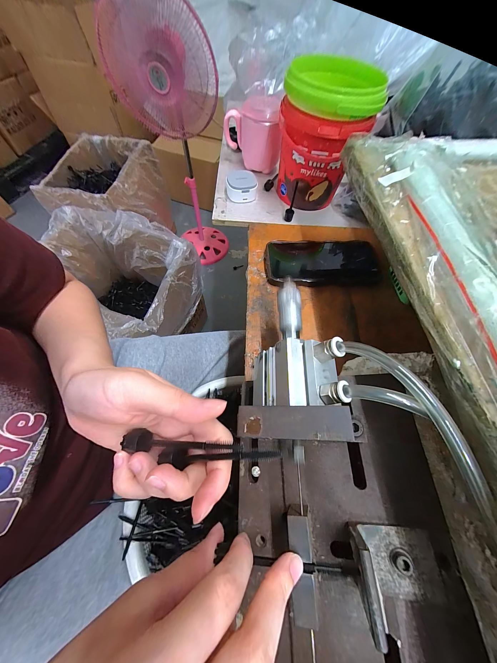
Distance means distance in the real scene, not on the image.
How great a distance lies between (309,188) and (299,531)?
429mm

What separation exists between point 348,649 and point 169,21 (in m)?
1.187

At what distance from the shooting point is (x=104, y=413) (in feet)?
0.410

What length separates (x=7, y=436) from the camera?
0.597ft

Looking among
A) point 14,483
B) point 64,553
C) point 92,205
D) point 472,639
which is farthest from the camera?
point 92,205

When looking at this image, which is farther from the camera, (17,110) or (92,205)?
(17,110)

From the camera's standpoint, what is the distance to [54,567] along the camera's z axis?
0.871 ft

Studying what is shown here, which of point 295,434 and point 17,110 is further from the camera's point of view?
point 17,110

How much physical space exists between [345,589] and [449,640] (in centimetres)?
5.6

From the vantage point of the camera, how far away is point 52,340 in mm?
183

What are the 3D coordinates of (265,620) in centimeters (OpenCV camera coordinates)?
(0.8, 13.4, 10.0)

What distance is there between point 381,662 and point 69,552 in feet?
1.152

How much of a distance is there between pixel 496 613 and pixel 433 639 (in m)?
0.047

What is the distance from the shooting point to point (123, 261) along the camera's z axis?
0.766 m

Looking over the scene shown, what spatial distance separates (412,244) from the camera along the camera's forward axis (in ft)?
0.536

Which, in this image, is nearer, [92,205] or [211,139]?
[92,205]

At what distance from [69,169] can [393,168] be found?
4.190 ft

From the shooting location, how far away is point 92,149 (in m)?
1.025

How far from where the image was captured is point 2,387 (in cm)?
17.4

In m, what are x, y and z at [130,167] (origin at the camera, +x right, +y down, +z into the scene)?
(-0.485, -0.675, 0.889)

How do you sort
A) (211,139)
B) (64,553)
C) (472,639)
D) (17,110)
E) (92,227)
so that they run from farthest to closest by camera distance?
(17,110)
(211,139)
(92,227)
(64,553)
(472,639)

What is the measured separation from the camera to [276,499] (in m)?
0.177

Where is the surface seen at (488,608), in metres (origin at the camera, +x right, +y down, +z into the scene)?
(0.151, 0.175, 0.136)
